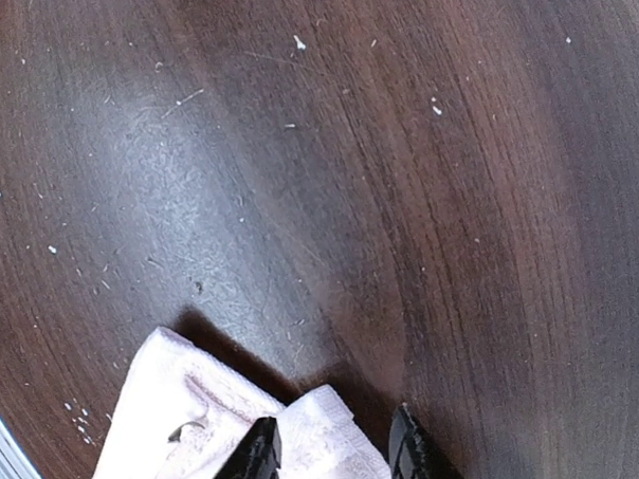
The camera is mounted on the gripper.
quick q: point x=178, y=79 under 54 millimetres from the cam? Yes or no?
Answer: no
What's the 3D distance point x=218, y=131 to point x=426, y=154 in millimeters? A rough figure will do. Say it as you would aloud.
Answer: sixty-seven millimetres
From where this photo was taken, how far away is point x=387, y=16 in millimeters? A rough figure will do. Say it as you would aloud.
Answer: ninety-seven millimetres
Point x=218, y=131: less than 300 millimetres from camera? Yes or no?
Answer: yes
